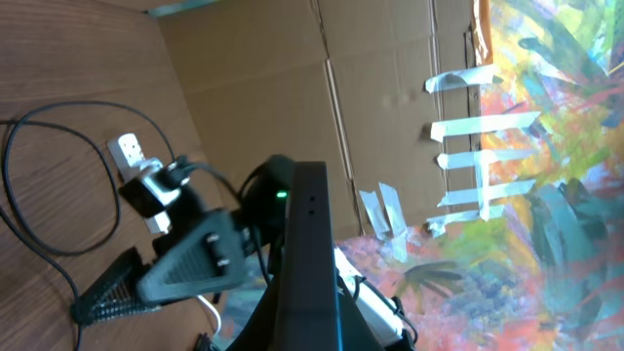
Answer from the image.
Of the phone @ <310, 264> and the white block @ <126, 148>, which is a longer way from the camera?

The farther one is the white block.

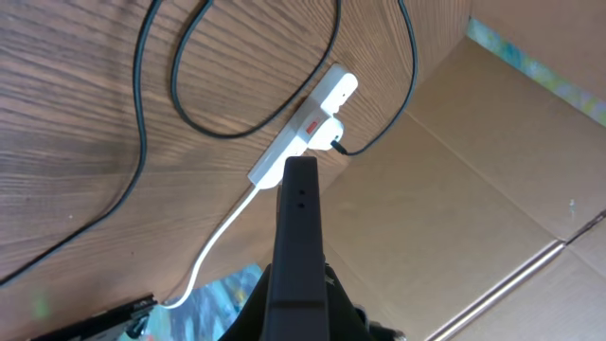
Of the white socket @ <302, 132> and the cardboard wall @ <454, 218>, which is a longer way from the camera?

The farther one is the cardboard wall.

